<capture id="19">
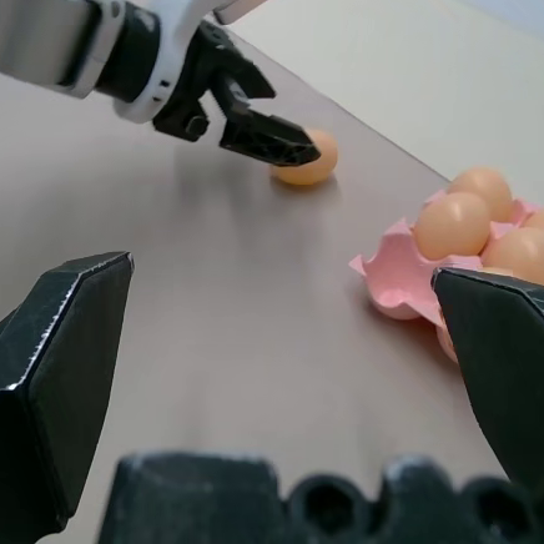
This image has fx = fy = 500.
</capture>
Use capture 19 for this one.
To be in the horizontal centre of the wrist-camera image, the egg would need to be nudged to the left.
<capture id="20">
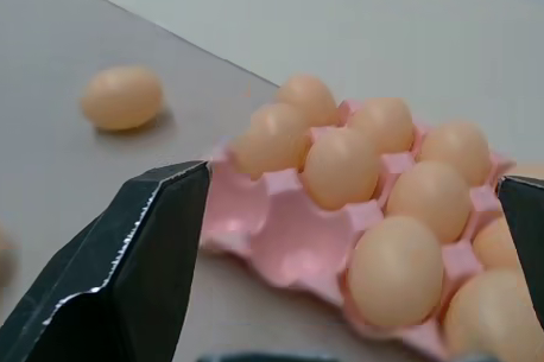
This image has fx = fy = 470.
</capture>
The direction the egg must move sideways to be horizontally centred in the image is left.
